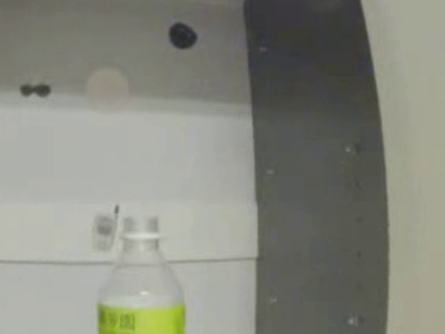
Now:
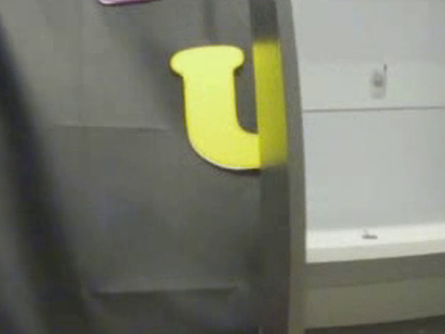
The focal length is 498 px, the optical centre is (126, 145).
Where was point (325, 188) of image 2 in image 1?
out of view
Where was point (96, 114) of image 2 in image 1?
out of view
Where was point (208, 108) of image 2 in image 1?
out of view
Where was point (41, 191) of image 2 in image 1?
out of view
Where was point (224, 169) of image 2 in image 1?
out of view
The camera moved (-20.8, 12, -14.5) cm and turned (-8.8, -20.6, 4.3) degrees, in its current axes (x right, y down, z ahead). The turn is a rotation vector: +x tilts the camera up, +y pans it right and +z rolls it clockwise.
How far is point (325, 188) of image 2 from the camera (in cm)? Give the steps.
Same point in image 1: out of view, so can't triangulate
Estimated depth ≈ 68.8 cm
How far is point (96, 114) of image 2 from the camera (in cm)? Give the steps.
Same point in image 1: out of view, so can't triangulate
Estimated depth ≈ 109.7 cm
